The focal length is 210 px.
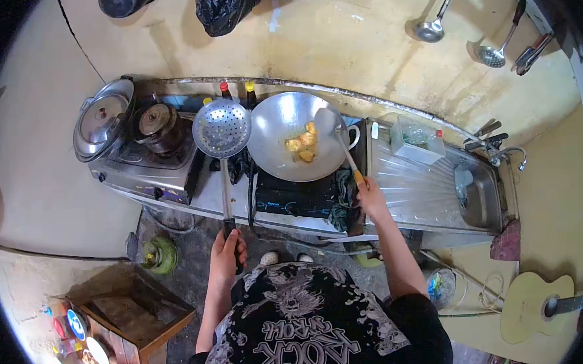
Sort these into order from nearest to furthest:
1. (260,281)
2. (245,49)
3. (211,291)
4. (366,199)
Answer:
1. (211,291)
2. (260,281)
3. (366,199)
4. (245,49)

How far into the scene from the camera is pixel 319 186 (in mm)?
739

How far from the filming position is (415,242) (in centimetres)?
148.7

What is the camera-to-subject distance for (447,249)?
124.3 cm

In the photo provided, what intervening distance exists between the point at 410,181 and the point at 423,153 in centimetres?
14.7

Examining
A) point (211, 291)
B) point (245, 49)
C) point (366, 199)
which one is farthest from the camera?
point (245, 49)

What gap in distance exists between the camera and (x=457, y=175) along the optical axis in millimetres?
755

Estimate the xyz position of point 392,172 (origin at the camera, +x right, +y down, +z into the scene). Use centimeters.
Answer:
(40.0, -3.9, 74.8)

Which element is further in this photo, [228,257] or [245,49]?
[245,49]

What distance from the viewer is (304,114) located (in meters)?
0.728

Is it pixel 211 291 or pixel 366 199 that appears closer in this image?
pixel 211 291

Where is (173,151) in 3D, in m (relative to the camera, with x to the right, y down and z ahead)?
(-0.473, -0.123, 0.725)

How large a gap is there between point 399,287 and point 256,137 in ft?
1.954

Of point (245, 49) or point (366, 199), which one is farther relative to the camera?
point (245, 49)

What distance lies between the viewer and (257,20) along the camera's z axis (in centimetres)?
46.2

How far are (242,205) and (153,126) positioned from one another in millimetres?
471

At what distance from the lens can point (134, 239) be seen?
1188 mm

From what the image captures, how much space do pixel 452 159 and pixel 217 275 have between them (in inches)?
41.89

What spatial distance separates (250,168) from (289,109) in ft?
0.909

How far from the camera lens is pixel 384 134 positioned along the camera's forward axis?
0.781 m

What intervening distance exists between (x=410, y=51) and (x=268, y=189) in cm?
66.6

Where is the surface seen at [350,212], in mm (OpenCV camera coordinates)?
(221, 114, 751)

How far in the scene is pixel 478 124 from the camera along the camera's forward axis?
24.60 inches
